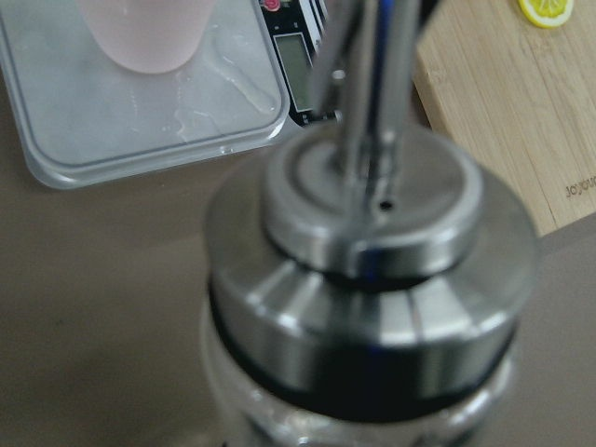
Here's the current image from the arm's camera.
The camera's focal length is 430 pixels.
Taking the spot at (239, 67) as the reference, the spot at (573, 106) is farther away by 10.1 cm.
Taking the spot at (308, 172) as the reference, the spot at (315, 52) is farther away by 12.7 cm.
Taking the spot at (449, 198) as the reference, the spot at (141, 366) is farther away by 8.9 cm.
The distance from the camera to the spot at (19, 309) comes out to 24.1 cm.
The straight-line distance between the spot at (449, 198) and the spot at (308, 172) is 5.5 cm.
